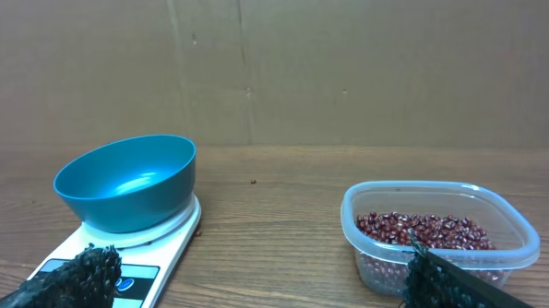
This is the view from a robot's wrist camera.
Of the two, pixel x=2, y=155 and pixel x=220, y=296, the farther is pixel x=2, y=155.
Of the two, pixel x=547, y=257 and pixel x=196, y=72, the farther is pixel x=196, y=72.
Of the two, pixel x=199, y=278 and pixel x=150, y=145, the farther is pixel x=150, y=145.
